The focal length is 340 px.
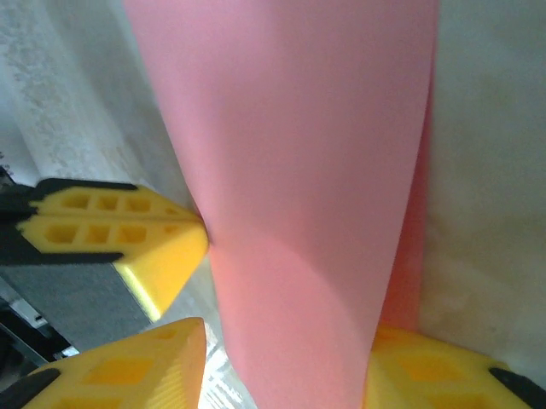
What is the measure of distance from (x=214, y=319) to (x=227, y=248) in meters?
0.071

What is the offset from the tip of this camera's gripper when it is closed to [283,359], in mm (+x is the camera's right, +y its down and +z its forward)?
(4, 25, 40)

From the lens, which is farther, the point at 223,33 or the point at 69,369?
the point at 223,33

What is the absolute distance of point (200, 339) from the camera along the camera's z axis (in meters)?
0.088

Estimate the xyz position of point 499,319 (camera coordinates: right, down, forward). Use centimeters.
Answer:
(4.3, 2.1, 6.3)

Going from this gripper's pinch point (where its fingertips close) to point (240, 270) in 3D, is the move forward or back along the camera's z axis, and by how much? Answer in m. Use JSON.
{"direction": "forward", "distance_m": 0.042}

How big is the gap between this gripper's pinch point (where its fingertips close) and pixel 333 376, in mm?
26

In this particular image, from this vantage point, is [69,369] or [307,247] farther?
[307,247]

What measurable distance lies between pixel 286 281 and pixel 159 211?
0.064m

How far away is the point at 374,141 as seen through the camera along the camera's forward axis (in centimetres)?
6.7

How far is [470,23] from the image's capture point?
0.048 metres

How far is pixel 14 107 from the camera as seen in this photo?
0.510 m

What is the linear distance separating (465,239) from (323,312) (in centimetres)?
4.9

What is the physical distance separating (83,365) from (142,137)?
0.118 metres

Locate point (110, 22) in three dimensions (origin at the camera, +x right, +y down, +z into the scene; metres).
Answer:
(-0.067, -0.077, 0.137)

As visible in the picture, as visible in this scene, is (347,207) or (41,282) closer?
(347,207)

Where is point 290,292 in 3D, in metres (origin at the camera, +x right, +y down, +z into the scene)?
(0.006, 0.028, 0.111)

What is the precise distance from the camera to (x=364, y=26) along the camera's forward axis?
2.35 inches

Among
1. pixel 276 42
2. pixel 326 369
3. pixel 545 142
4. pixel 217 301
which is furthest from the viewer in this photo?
pixel 217 301

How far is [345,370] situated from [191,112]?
0.312 feet

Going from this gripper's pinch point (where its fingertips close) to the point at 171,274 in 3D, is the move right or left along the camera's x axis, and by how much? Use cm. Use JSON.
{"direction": "left", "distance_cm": 4.0}

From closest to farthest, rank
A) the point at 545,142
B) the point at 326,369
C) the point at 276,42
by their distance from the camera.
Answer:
the point at 545,142, the point at 276,42, the point at 326,369

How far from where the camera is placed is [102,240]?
0.126m

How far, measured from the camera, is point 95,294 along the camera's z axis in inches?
4.57

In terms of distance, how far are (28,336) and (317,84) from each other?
0.143 metres

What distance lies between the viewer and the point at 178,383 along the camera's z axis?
0.229 ft

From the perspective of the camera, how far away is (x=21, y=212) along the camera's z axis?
123mm
